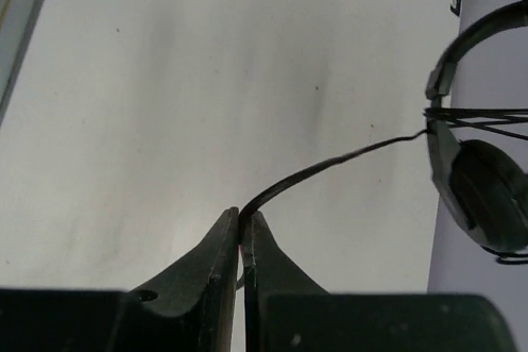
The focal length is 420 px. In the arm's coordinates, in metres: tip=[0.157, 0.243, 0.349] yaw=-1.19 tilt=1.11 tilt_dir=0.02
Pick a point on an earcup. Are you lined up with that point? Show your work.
Earcup: pixel (497, 196)
Going straight down, the gripper lands at: (62, 216)
Gap right in the image ~ 0.227 m
Gap up in the image ~ 0.017 m
Image right, in the arm's axes = (cos(yaw), sin(yaw)) = (cos(-1.19), sin(-1.19)) = (0.372, -0.928)
Image up, in the arm's axes = (-sin(yaw), cos(yaw)) = (0.928, 0.372)
Move = gap right * image right + gap up * image up = 0.227 * (0.372, -0.928) + 0.017 * (0.928, 0.372) = (0.100, -0.204) m
Target = tip + move = (0.157, 0.243) + (0.100, -0.204) = (0.257, 0.039) m
Distance to move = sqrt(0.100**2 + (-0.204)**2) = 0.227 m
Lined up (within 0.02 m)? 0.227 >= 0.02, so no
